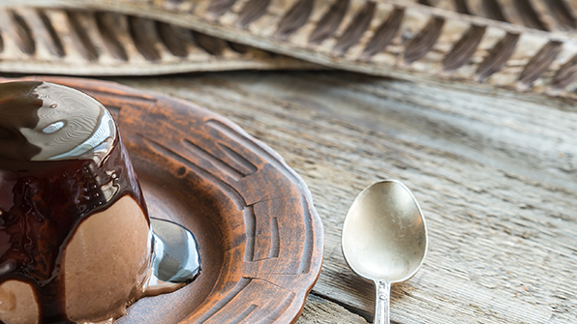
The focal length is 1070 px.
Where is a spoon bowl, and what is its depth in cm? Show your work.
Position in the image: (384, 233)
Edge pixels: (384, 279), (385, 180)
Size in pixels = √((385 − 384)² + (279 − 180)²) = 99 px
Physical size ≈ 3.2 cm
Depth = focal length × physical size ÷ size in pixels = 1070 × 3.2 ÷ 99 = 34.6 cm
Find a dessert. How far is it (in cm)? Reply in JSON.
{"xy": [25, 229], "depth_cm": 29.5}
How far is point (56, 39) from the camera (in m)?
0.428
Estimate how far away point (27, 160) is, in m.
0.289
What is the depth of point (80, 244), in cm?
30.1
